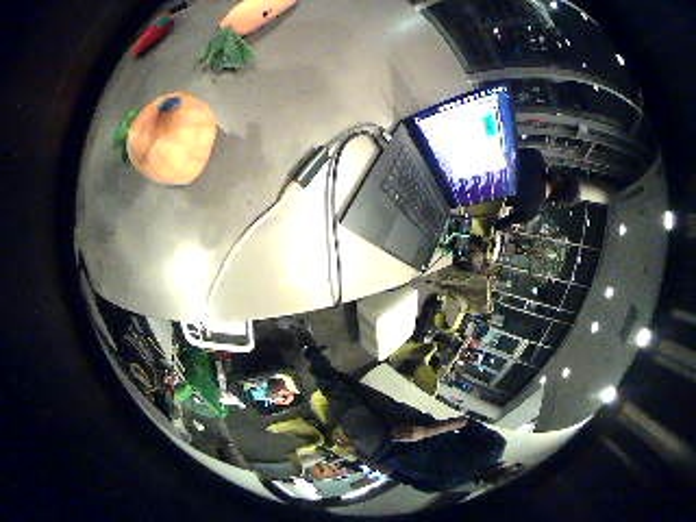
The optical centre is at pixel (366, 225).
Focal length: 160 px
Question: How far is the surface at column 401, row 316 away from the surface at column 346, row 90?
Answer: approx. 138.6 centimetres

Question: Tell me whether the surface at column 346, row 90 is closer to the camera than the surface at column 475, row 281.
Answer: yes

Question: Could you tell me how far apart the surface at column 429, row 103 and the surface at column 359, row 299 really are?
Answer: approx. 127.8 centimetres

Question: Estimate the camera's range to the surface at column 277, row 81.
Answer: approx. 16.2 centimetres

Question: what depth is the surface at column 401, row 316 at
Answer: approx. 114.7 centimetres

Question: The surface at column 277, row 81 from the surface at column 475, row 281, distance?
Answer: approx. 139.9 centimetres

